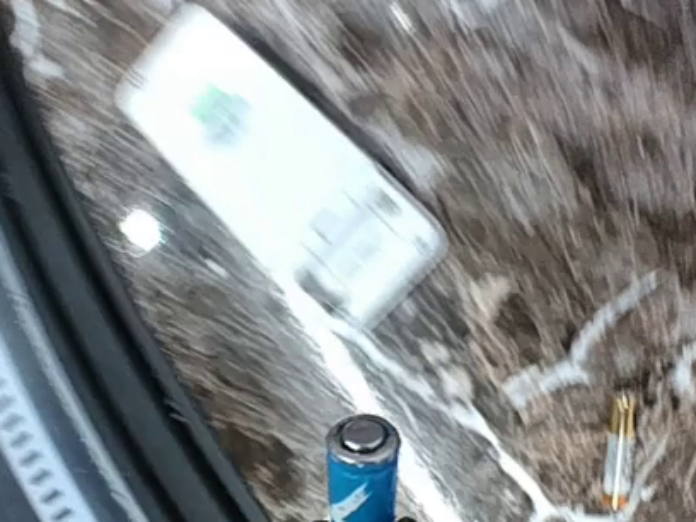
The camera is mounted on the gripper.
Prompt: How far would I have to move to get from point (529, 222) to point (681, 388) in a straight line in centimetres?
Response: 8.4cm

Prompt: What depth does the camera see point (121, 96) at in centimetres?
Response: 24.6cm

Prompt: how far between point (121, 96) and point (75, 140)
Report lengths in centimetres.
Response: 3.2cm

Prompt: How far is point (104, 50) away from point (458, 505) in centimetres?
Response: 25.2cm

